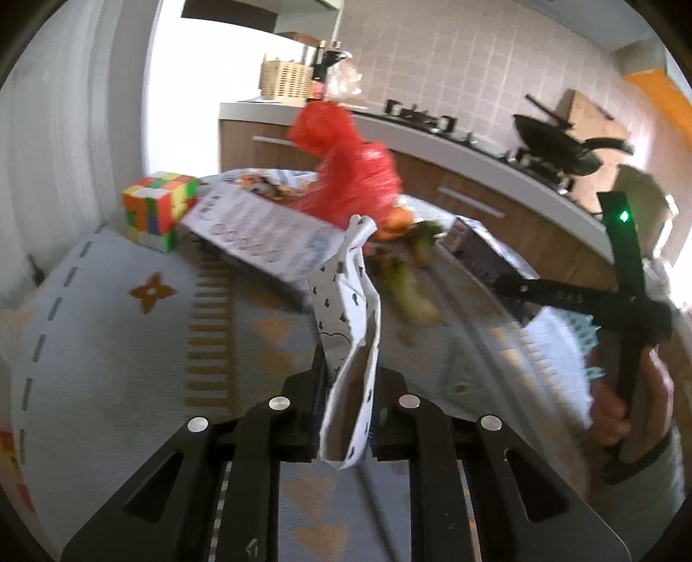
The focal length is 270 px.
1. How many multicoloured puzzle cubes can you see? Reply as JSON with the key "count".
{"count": 1}
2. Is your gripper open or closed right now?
Nearly closed, holding something
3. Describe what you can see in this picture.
In a kitchen, a black gripper holds a white item with dark spots over a cloth-covered table with a puzzle cube, boxes and a red plastic bag, while a person's hand holds a black device at the right.
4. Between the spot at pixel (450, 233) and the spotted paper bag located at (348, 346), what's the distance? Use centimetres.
Roughly 21 centimetres in a straight line.
